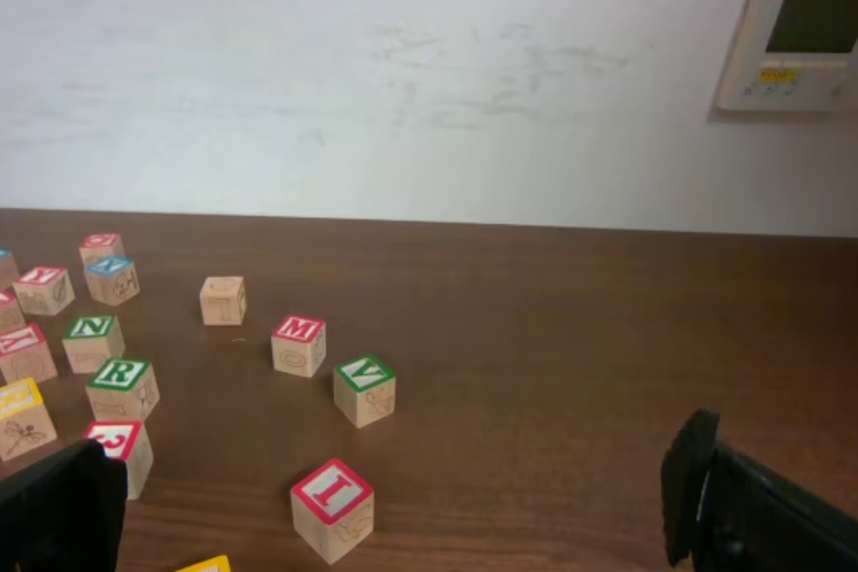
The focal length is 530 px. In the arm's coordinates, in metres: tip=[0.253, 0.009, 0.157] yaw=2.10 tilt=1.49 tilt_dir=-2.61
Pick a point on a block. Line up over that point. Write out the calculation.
Block: at (333, 497)
Spot straight below the gripper: below the image
Offset right in the image ≈ -0.016 m
Offset up in the image ≈ 0.105 m
Image right, in the arm's axes = (cos(yaw), sin(yaw)) = (cos(2.10), sin(2.10)) = (-0.505, 0.863)
Image up, in the arm's axes = (-sin(yaw), cos(yaw)) = (-0.863, -0.505)
Move = offset right × image right + offset up × image up = -0.016 × (-0.505, 0.863) + 0.105 × (-0.863, -0.505) = (-0.083, -0.067) m
Goal = tip + move = (0.253, 0.009) + (-0.083, -0.067) = (0.170, -0.058) m
Length of the move = √((-0.083)² + (-0.067)²) = 0.107 m
Lined up already (within 0.02 m)? 0.107 ≥ 0.02, so no
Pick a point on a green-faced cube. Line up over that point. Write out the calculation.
Green-faced cube: at (365, 379)
Spot straight below the gripper: below the image
Offset right in the image ≈ -0.002 m
Offset up in the image ≈ 0.193 m
Image right, in the arm's axes = (cos(yaw), sin(yaw)) = (cos(2.10), sin(2.10)) = (-0.505, 0.863)
Image up, in the arm's axes = (-sin(yaw), cos(yaw)) = (-0.863, -0.505)
Move = offset right × image right + offset up × image up = -0.002 × (-0.505, 0.863) + 0.193 × (-0.863, -0.505) = (-0.166, -0.099) m
Goal = tip + move = (0.253, 0.009) + (-0.166, -0.099) = (0.087, -0.090) m
Length of the move = √((-0.166)² + (-0.099)²) = 0.193 m
Lined up already (within 0.02 m)? 0.193 ≥ 0.02, so no
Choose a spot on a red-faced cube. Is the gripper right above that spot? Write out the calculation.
Red-faced cube: at (21, 352)
Spot straight below the gripper: below the image
Offset right in the image ≈ -0.234 m
Offset up in the image ≈ 0.216 m
Image right, in the arm's axes = (cos(yaw), sin(yaw)) = (cos(2.10), sin(2.10)) = (-0.505, 0.863)
Image up, in the arm's axes = (-sin(yaw), cos(yaw)) = (-0.863, -0.505)
Move = offset right × image right + offset up × image up = -0.234 × (-0.505, 0.863) + 0.216 × (-0.863, -0.505) = (-0.068, -0.311) m
Goal = tip + move = (0.253, 0.009) + (-0.068, -0.311) = (0.185, -0.302) m
Length of the move = √((-0.068)² + (-0.311)²) = 0.318 m
Lined up (within 0.02 m)? 0.318 ≥ 0.02, so no
